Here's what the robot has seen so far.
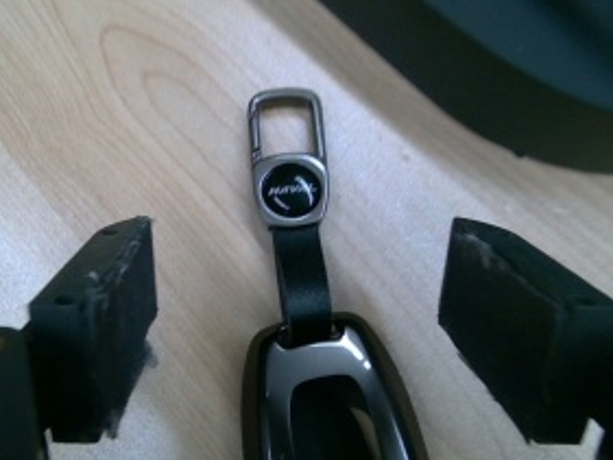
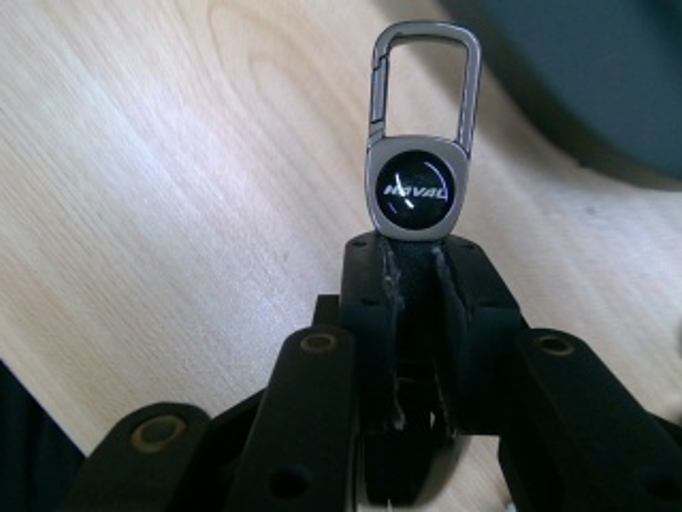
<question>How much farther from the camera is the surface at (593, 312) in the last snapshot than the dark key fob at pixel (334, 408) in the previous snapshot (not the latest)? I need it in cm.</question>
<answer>4.1</answer>
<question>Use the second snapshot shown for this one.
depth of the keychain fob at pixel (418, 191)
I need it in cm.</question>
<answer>7.9</answer>
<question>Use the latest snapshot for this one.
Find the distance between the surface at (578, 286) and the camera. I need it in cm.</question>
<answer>15.2</answer>
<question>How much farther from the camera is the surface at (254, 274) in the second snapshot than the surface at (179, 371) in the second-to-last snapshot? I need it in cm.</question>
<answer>4.2</answer>
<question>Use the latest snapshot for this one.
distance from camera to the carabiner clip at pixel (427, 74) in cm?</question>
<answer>14.9</answer>
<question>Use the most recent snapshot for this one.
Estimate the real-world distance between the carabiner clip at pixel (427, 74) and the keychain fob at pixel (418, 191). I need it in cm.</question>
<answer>8.6</answer>
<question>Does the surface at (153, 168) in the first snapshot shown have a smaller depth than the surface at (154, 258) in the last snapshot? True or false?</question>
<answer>True</answer>
